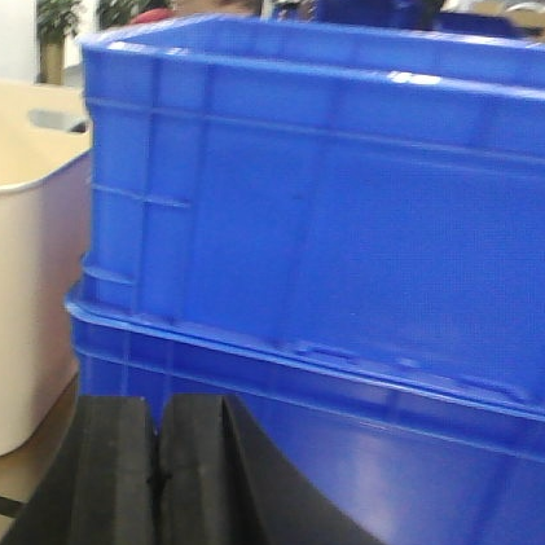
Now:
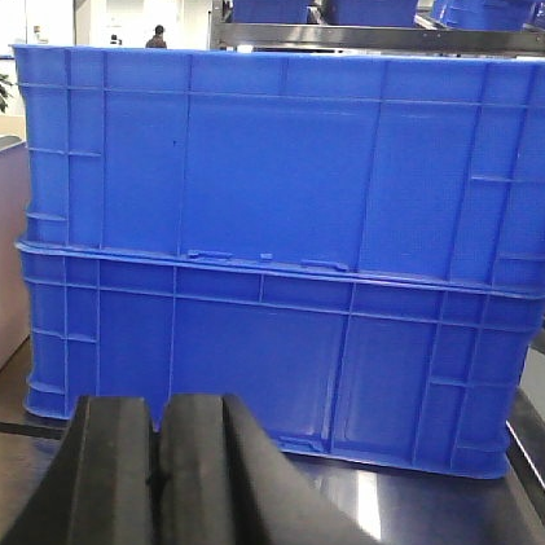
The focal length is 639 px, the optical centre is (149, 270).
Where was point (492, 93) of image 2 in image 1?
out of view
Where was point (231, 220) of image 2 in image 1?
[364, 312]
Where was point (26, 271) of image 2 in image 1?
[76, 338]
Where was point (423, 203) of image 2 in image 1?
out of view
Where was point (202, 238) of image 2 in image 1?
[319, 329]
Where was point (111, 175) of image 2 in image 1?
[202, 232]
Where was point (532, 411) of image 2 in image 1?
out of view
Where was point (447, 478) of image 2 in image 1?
out of view
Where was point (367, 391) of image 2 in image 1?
out of view
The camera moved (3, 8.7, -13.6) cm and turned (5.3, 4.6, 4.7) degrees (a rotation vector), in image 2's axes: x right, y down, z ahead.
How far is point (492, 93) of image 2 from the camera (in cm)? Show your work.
In image 1: out of view, so can't triangulate
Estimated depth ≈ 43.4 cm
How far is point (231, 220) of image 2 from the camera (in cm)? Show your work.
In image 1: (364, 312)
Lens distortion: small
Without the rotation = (364, 312) rotated by (-5.3, -4.6, -4.7) degrees = (315, 355)
Shift in y = 355 - 220 = 135 px
Pixels from centre = 355 - 270 = 85 px
Depth = (focal length * move down - pixels from centre * move ahead) / shift = (639 * 8.7 - 85 * (-13.6)) / 135 = (5559.3 - (-1156)) / 135 = 6715.3 / 135 = 49.7 cm
